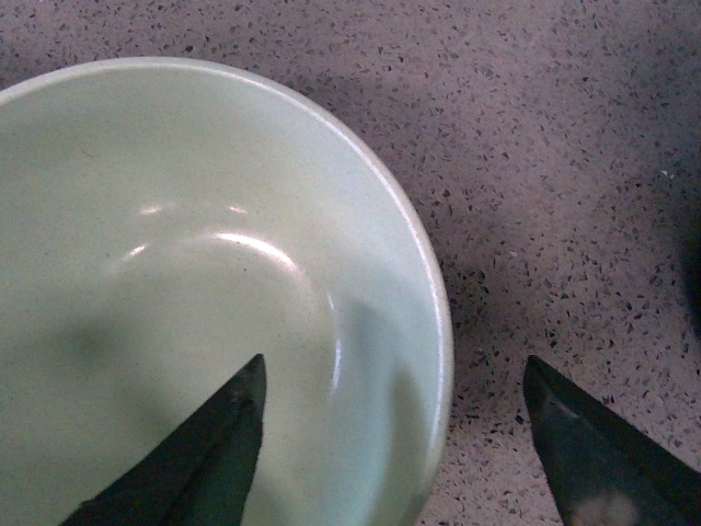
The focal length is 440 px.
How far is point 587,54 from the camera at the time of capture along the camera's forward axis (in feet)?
0.52

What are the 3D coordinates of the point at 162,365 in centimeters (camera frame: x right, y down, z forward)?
(-5.9, 3.1, 13.7)

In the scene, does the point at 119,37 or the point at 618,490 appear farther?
the point at 119,37

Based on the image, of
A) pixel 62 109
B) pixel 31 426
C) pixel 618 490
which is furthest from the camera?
pixel 31 426

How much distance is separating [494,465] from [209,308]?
0.333 feet

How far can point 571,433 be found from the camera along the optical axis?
0.08 m

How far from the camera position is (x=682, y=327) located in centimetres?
14.1

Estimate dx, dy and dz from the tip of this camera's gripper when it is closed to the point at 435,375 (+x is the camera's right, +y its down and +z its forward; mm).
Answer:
(9, -2, -15)

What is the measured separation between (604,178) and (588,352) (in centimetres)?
6.0

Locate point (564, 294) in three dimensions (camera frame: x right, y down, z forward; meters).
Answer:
(0.070, 0.009, 0.142)

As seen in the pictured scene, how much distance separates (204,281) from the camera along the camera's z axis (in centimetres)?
14.2

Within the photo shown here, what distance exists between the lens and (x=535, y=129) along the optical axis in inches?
6.02

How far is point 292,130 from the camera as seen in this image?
100 mm

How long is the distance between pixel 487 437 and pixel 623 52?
0.479 ft

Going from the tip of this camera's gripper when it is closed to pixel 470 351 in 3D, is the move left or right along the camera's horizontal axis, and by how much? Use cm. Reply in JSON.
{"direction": "right", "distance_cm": 3.0}

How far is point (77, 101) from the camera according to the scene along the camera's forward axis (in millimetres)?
96

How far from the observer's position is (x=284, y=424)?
0.13 metres

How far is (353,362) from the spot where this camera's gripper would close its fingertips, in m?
0.03

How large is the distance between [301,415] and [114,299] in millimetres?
70

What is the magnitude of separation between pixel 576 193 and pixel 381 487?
115mm

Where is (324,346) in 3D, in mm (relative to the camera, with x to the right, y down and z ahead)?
(-8, 25, 138)

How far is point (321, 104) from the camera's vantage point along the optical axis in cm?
15.5

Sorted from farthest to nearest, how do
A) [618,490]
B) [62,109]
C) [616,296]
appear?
1. [616,296]
2. [62,109]
3. [618,490]

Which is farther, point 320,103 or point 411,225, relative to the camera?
point 320,103

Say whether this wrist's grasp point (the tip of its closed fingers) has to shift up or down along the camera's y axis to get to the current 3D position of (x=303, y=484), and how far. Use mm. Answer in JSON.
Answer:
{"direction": "down", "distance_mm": 43}

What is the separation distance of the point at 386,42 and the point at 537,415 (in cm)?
13.5

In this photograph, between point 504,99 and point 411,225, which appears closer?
point 411,225
